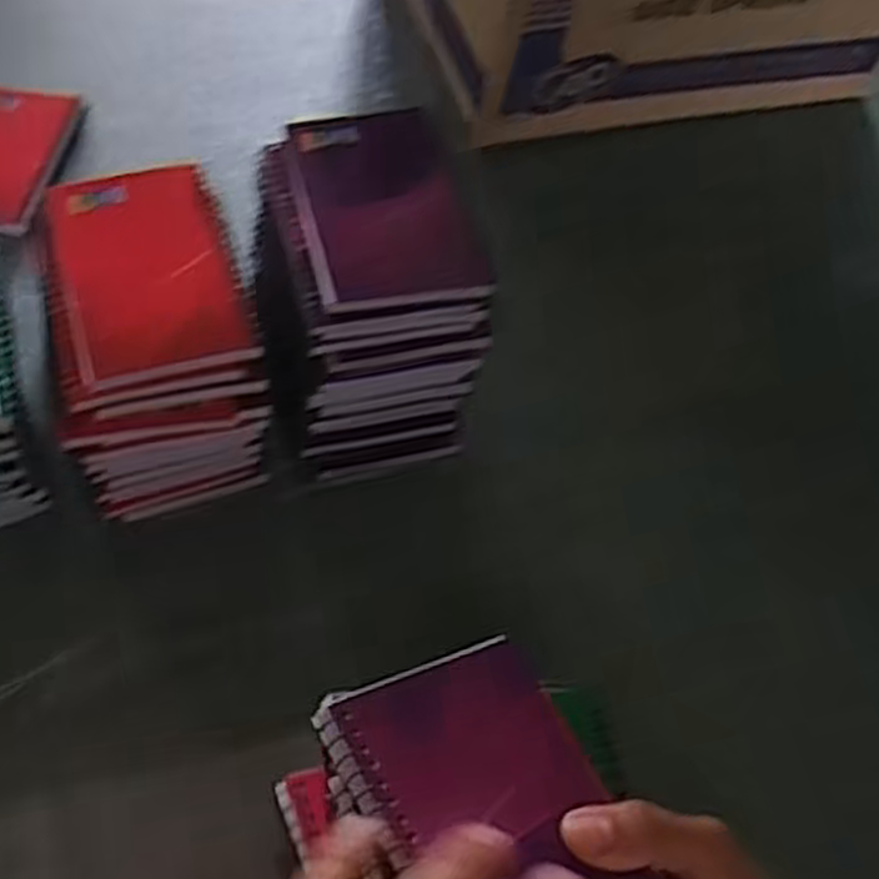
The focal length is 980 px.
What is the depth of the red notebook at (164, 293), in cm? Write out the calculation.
Edges: (122, 173), (173, 375)
True size ≈ 10.2 cm
Size in the image = √((173 − 122)² + (375 − 173)²) = 208 px
Depth = focal length × true size / size in the image = 980 × 10.2 / 208 = 48.1 cm
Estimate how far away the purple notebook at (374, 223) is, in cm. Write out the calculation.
Edges: (357, 115), (411, 304)
True size ≈ 9.9 cm
Size in the image = √((411 − 357)² + (304 − 115)²) = 197 px
Depth = focal length × true size / size in the image = 980 × 9.9 / 197 = 49.2 cm
